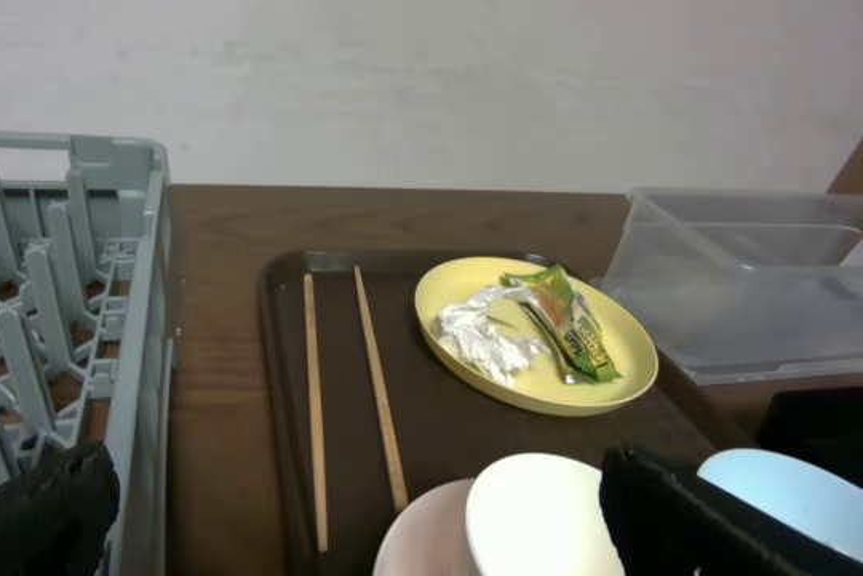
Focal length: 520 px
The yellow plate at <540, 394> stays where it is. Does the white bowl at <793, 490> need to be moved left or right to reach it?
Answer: Left
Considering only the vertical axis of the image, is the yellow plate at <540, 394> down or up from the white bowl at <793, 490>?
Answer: Up
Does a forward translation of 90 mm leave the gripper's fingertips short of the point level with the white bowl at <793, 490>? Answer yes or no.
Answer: Yes
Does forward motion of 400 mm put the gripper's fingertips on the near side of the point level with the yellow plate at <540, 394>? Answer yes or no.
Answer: No
